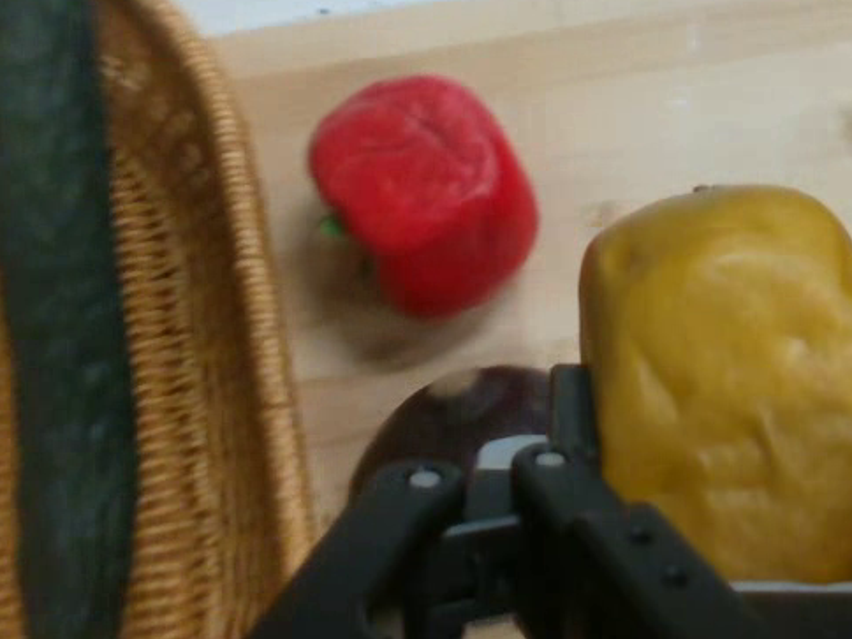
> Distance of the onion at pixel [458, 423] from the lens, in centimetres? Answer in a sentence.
The onion at pixel [458, 423] appears at a camera distance of 31.1 centimetres.
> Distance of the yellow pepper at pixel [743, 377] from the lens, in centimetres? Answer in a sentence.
The yellow pepper at pixel [743, 377] appears at a camera distance of 14.7 centimetres.
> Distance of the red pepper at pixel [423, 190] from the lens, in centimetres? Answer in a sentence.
The red pepper at pixel [423, 190] appears at a camera distance of 32.5 centimetres.
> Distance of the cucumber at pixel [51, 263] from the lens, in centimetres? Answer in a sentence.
The cucumber at pixel [51, 263] appears at a camera distance of 31.5 centimetres.
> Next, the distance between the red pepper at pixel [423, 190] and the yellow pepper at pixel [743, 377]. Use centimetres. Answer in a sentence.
Measured point to point, the red pepper at pixel [423, 190] and the yellow pepper at pixel [743, 377] are 19.2 centimetres apart.
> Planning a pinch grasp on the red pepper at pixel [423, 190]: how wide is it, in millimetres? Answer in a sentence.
The true width of the red pepper at pixel [423, 190] is 56 millimetres.
